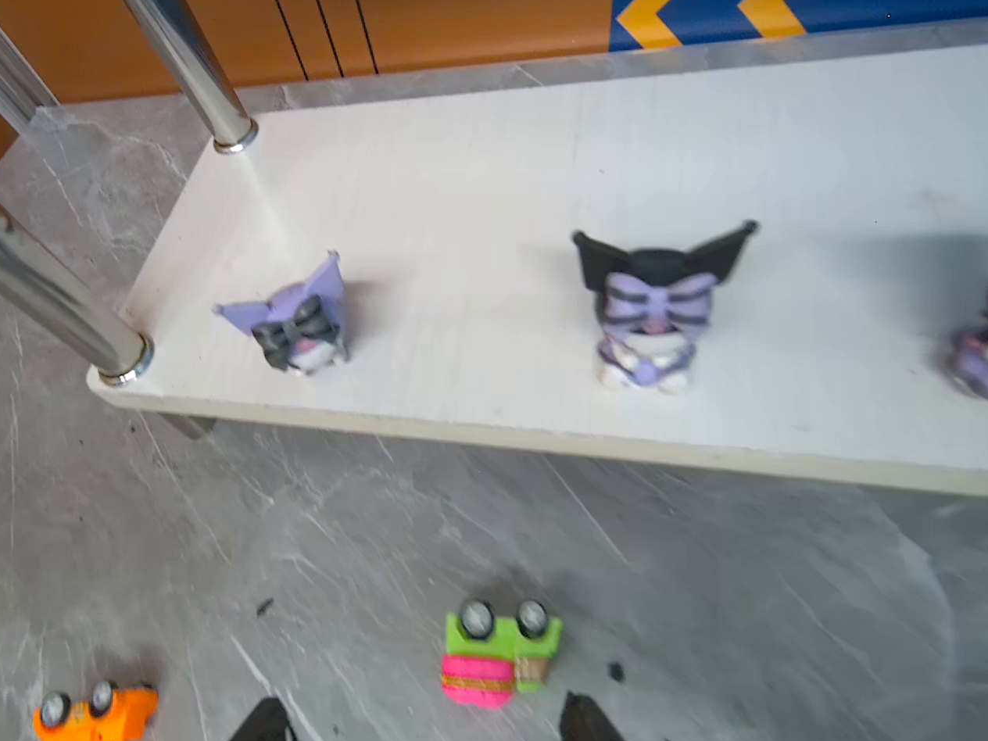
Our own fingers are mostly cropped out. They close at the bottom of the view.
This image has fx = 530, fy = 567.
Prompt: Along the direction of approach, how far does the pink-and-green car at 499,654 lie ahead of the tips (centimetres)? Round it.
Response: About 9 centimetres

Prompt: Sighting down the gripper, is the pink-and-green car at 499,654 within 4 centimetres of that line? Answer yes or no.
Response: No

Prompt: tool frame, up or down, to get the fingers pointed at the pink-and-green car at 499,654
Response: Down

